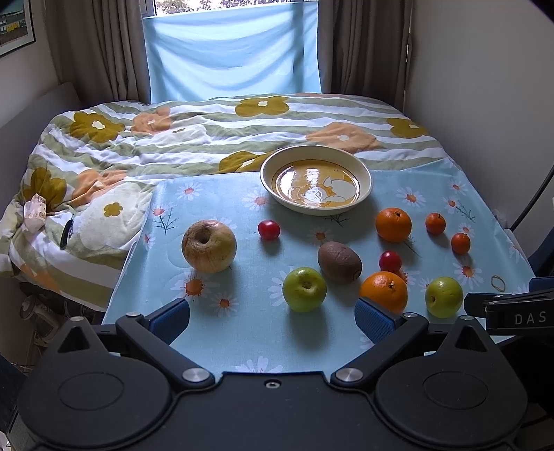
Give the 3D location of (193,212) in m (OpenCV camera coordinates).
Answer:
(-0.144, -0.023, 0.434)

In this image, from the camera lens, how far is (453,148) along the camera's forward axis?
1012 mm

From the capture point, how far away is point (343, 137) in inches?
37.98

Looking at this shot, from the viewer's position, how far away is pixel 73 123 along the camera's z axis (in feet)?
2.968

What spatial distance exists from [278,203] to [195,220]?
143 mm

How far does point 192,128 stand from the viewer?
1.050 metres

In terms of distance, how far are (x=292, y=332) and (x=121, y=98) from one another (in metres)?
1.731

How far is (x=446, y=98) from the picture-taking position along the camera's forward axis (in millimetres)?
970

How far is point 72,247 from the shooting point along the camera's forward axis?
24.59 inches

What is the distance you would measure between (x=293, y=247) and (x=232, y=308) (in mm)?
126

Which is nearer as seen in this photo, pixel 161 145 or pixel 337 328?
pixel 337 328

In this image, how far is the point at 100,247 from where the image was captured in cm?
63.2

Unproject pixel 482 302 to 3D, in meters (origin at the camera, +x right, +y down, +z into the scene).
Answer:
(0.156, 0.055, 0.143)

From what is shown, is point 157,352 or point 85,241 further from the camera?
point 85,241

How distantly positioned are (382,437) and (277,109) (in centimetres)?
124.9

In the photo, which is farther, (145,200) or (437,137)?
(437,137)

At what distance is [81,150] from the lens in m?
0.898

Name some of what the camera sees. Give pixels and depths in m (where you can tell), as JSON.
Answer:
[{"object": "kiwi", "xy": [340, 262], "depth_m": 0.315}, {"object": "cream bowl", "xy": [366, 175], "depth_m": 0.448}, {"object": "blue daisy-print cloth", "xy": [214, 306], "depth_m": 0.311}, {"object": "wall", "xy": [486, 87]}, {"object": "large yellowish apple", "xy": [209, 250], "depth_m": 0.307}]
